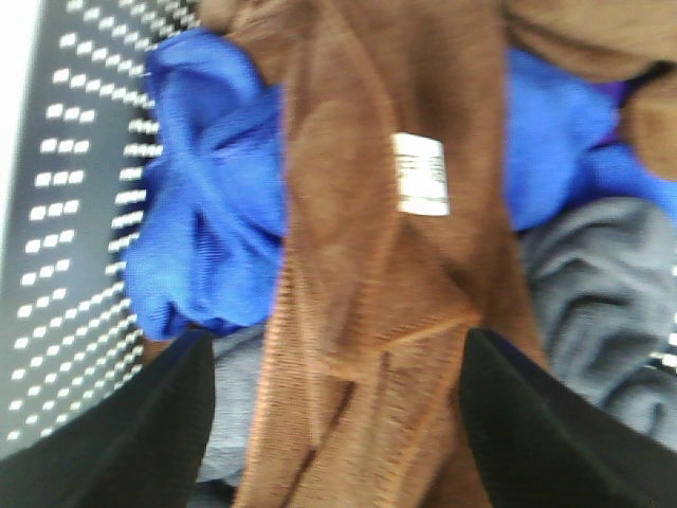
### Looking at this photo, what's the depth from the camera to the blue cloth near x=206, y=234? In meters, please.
Roughly 0.217 m

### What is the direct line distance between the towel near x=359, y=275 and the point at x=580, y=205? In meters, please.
Roughly 0.138 m

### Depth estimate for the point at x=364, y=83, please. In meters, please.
Roughly 0.158 m

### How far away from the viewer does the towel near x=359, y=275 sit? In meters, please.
Roughly 0.151 m

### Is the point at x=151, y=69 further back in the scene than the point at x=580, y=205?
Nope

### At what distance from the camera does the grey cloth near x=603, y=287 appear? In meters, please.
Roughly 0.226 m

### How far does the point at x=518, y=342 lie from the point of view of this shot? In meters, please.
Roughly 0.208 m

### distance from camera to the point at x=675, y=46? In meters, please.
Roughly 0.188 m

